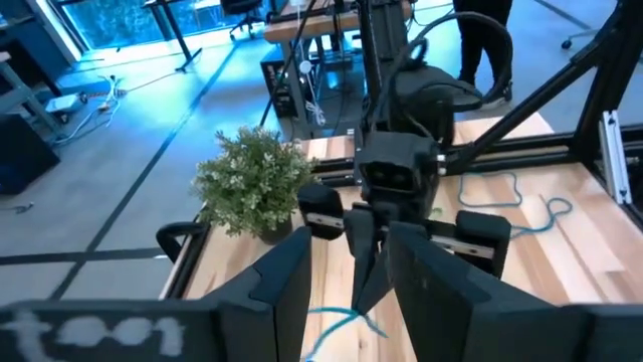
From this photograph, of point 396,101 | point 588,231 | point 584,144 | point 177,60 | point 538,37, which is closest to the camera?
point 396,101

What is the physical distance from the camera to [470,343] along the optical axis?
0.06 m

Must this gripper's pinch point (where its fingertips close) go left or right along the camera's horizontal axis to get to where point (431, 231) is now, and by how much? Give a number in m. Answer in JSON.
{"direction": "right", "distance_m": 0.080}

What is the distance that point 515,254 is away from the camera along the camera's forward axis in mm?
493

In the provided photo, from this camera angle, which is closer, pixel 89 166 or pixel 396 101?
pixel 396 101

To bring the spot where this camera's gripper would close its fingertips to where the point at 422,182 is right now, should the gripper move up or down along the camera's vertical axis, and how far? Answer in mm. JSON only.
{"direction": "up", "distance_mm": 21}

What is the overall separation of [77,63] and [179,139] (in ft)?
10.68

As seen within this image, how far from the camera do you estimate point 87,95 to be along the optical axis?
4040 mm

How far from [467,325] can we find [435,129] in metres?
0.27

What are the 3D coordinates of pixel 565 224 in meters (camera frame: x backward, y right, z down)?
(-0.513, 0.385, 0.065)

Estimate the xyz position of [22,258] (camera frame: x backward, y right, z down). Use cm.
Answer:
(-199.4, -186.4, 46.2)

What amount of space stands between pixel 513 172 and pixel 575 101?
6.504 feet

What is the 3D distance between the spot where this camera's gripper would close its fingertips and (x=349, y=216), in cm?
17.7

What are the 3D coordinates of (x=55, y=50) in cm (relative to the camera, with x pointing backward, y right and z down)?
(-425.8, -354.5, -176.5)

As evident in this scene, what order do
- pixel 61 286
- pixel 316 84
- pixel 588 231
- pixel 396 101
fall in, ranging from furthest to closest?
pixel 316 84 → pixel 61 286 → pixel 588 231 → pixel 396 101

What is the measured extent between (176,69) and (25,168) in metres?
2.15

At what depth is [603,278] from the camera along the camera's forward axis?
1.446 ft

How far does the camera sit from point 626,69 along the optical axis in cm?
48.8

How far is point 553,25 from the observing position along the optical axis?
3090mm

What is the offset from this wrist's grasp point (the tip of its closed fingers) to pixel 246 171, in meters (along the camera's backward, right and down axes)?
(-0.350, -0.119, -0.037)

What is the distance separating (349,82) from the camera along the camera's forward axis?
2.76m

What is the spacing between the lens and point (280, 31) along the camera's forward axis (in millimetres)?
1580

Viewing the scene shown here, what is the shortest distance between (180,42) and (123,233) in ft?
10.78

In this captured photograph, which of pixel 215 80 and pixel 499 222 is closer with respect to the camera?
pixel 499 222

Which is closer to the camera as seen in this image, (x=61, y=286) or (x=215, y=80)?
(x=61, y=286)

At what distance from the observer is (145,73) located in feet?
14.28

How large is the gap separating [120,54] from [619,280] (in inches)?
233.50
